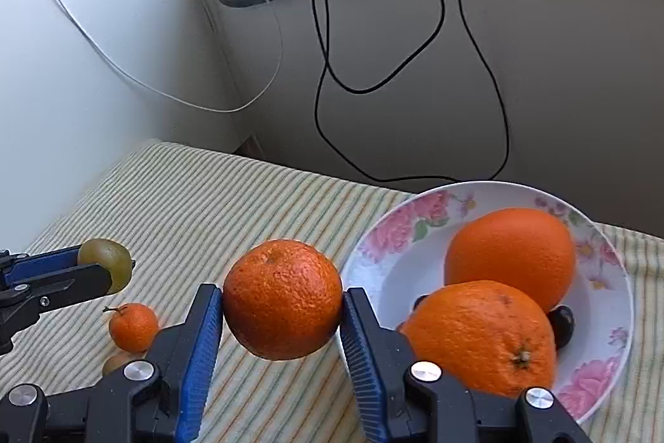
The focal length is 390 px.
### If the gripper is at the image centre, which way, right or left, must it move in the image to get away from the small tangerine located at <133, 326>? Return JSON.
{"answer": "right"}

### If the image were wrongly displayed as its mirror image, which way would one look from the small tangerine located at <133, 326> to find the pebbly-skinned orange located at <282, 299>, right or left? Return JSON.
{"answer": "left"}

